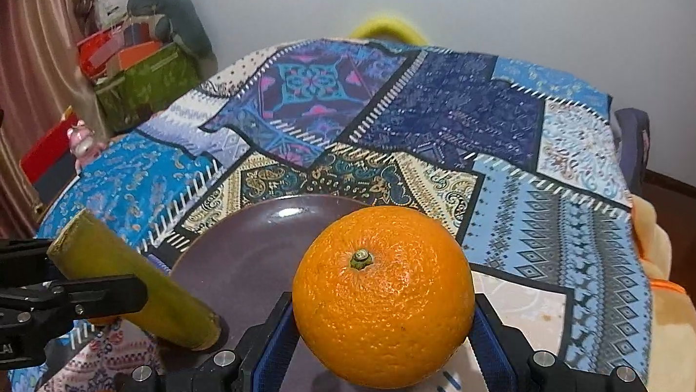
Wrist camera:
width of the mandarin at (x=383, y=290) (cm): 6
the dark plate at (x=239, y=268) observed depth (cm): 21
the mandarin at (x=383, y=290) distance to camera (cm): 9
